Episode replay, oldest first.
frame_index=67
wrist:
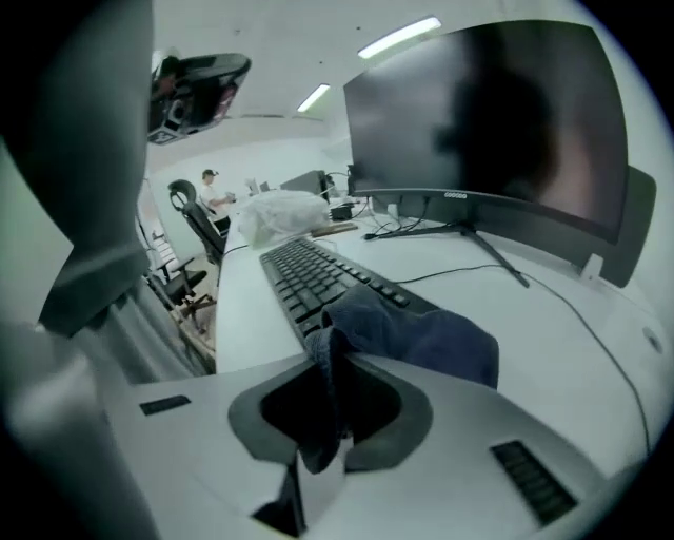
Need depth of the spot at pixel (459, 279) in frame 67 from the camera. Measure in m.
0.208 meters.

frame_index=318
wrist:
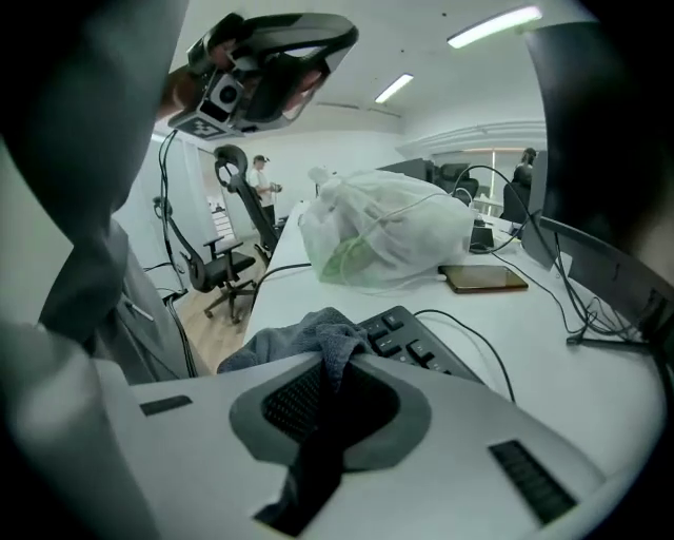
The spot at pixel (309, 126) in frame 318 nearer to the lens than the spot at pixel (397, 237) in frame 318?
No.

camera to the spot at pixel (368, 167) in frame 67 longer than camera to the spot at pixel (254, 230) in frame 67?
No.

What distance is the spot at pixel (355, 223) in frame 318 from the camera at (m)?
0.227 meters.

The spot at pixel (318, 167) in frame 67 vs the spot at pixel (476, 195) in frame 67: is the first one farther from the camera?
Yes.

